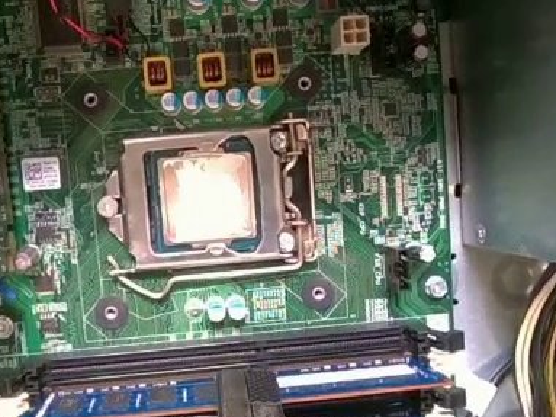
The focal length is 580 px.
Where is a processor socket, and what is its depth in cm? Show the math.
Position in the image: (222, 199)
Endpoints: (108, 222), (313, 198)
Size in pixels = √((313 − 108)² + (222 − 198)²) = 206 px
Real size ≈ 7.3 cm
Distance from the camera = focal length × real size / size in pixels = 580 × 7.3 / 206 = 20.6 cm
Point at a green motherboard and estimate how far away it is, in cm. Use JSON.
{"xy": [158, 131], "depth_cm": 20.0}
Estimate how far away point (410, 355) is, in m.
0.203
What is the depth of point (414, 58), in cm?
19.3
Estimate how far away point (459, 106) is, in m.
0.212
